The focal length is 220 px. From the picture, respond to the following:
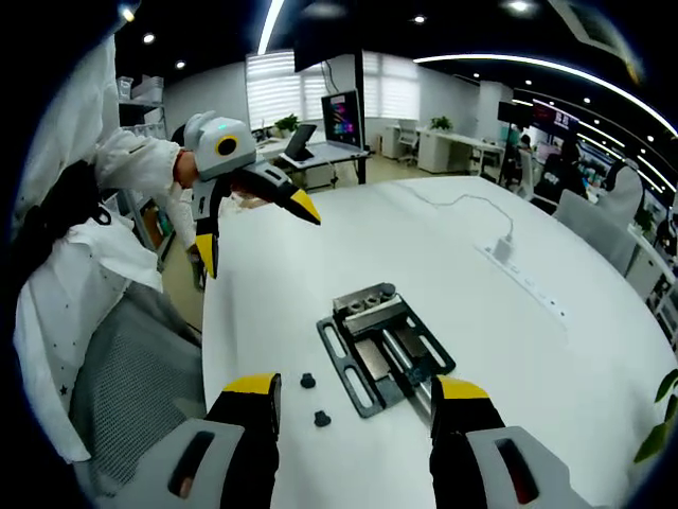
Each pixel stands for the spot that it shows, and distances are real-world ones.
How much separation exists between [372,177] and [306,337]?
10.396 ft

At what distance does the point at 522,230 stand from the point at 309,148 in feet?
2.84

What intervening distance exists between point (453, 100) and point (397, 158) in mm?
2549

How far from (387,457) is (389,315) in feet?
0.56

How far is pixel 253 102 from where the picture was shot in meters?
3.04

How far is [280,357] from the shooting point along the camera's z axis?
269 mm

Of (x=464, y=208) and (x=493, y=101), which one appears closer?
(x=464, y=208)

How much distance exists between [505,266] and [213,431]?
1.703ft

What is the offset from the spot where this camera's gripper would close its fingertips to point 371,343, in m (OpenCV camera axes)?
(0.023, 0.027, 0.134)

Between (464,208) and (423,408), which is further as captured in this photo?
(464,208)

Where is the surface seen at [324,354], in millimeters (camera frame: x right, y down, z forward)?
(-31, 110, 274)

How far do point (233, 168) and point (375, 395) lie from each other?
31.9cm

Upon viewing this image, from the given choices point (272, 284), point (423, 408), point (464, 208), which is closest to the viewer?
point (423, 408)

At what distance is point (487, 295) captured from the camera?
341 millimetres

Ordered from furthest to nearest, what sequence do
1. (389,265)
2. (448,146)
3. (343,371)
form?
(448,146) > (389,265) > (343,371)

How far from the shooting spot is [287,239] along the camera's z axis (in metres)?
0.49

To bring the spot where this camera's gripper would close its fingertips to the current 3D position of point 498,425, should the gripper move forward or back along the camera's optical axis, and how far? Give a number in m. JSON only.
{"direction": "back", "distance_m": 0.072}

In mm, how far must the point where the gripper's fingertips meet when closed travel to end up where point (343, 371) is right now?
137

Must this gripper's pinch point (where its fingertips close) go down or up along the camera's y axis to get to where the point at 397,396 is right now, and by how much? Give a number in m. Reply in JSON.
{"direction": "down", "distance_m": 0.072}

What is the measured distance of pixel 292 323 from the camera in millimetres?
314

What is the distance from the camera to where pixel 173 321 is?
0.29 m

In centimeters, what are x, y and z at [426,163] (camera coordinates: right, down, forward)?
(130.0, -176.1, 331.9)

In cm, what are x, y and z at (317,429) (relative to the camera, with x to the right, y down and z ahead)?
(-3.4, 17.4, 19.7)

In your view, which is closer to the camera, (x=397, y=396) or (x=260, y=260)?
(x=397, y=396)

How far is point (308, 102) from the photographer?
3448mm

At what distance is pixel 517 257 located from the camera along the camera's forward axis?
0.42 m

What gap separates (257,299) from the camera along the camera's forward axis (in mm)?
351
